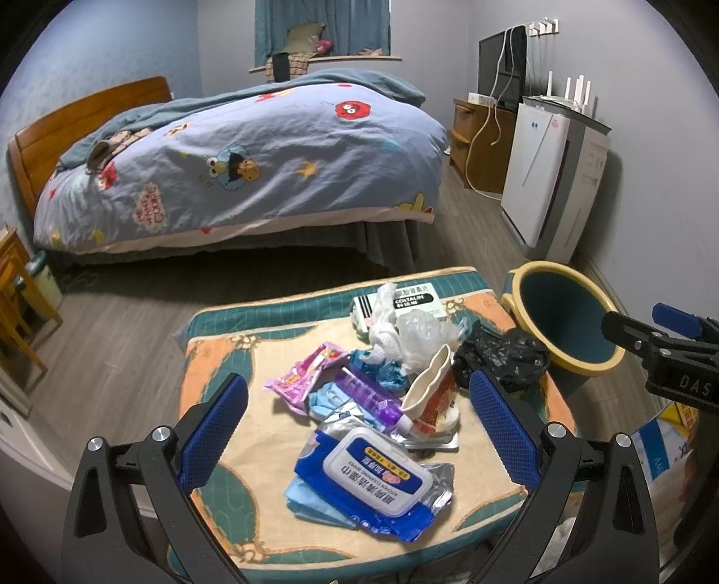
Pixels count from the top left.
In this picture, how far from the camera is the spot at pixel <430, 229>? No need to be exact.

Roughly 1.05 m.

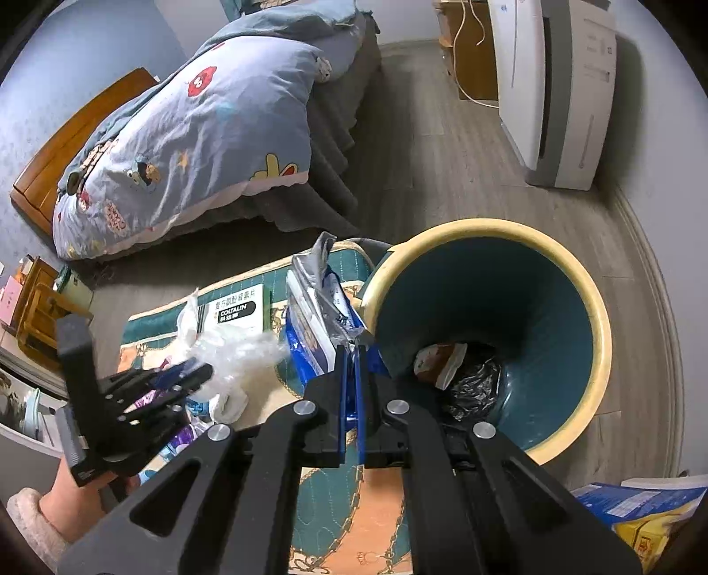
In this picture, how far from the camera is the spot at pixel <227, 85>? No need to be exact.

Roughly 0.30 m.

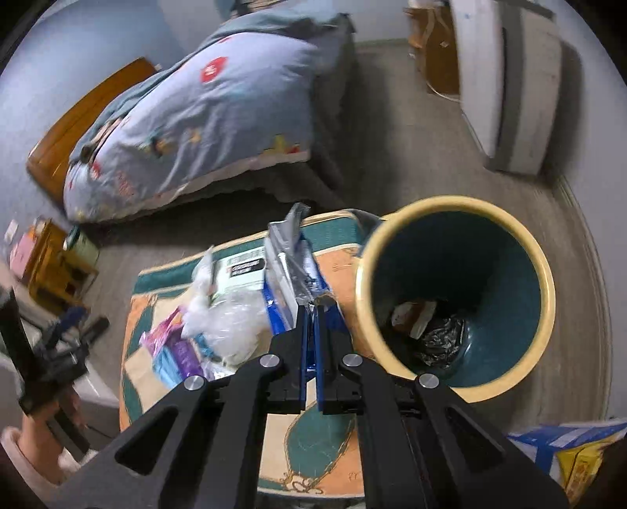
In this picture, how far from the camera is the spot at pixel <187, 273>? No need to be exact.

Roughly 0.41 m.

